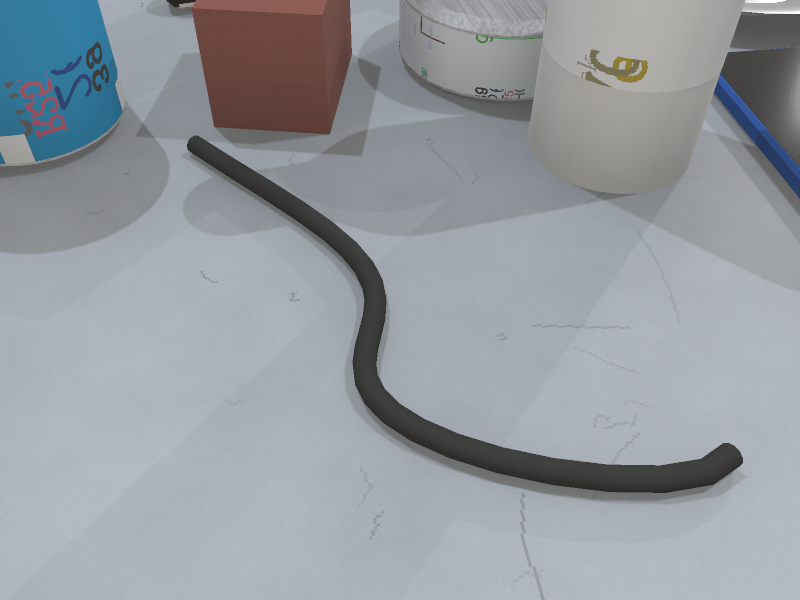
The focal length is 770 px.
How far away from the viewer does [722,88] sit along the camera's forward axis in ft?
1.006

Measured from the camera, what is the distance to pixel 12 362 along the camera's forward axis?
0.707 feet

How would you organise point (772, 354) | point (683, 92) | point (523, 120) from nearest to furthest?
point (772, 354), point (683, 92), point (523, 120)

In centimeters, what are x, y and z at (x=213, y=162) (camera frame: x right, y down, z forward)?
(-6.6, -4.8, 27.3)

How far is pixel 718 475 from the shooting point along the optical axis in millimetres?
187

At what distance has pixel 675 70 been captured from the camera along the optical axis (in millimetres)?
236

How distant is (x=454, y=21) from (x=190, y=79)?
112mm

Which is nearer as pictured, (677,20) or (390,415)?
(390,415)

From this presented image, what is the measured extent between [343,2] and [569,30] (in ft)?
0.331

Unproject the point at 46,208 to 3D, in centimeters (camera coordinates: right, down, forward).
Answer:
(-11.9, -3.1, 26.2)

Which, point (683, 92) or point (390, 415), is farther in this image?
point (683, 92)

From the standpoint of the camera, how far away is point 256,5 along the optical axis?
26.3cm

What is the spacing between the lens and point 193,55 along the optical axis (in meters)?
0.333

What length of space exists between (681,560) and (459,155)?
161 millimetres

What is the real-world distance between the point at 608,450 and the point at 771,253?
0.100 meters

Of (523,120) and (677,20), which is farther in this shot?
(523,120)

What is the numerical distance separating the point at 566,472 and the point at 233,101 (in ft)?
0.601

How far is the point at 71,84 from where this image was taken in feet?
0.862

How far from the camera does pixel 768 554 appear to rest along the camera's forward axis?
7.03 inches

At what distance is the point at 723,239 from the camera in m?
0.254

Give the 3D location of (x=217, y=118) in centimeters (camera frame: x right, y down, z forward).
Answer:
(-6.9, -6.9, 29.3)

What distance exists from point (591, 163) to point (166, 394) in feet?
0.516

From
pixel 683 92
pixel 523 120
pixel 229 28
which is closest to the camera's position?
pixel 683 92
